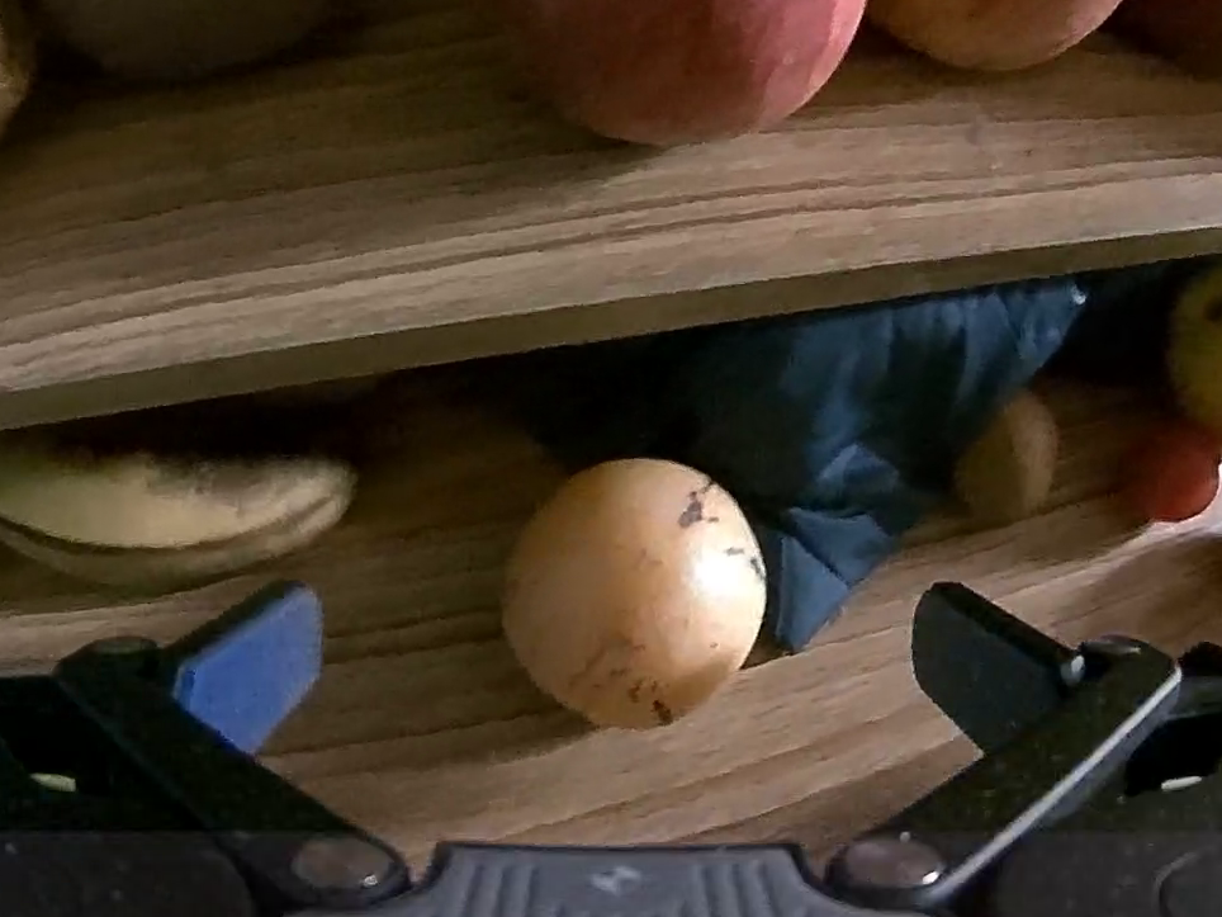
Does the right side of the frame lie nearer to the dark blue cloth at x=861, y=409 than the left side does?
Yes
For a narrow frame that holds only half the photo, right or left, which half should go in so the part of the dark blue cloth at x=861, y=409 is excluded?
Left
